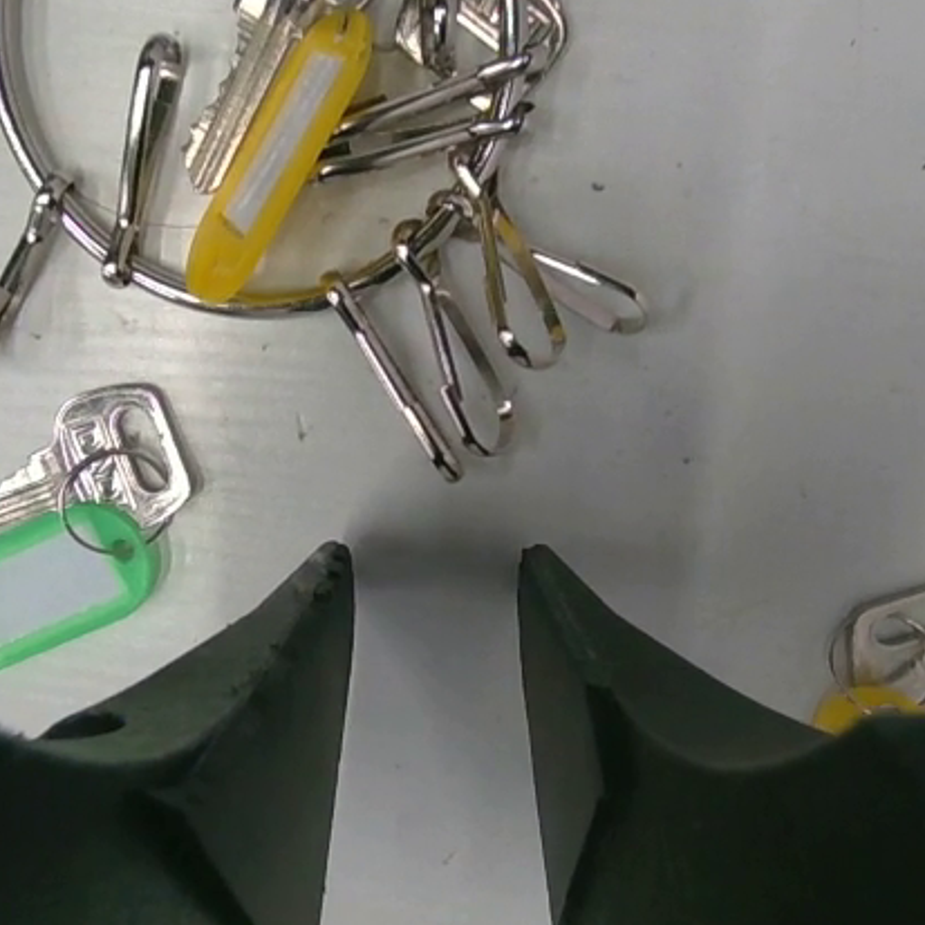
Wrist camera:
The real-world length of the yellow tag seen at x=319, y=79 comes to approximately 5cm.
Out of the yellow tag seen at x=319, y=79 and the green-tagged key seen at x=25, y=590, the one further from the camera is the green-tagged key.
Taking depth into account, the green-tagged key seen at x=25, y=590 and the yellow tag seen at x=319, y=79 are 10cm apart.
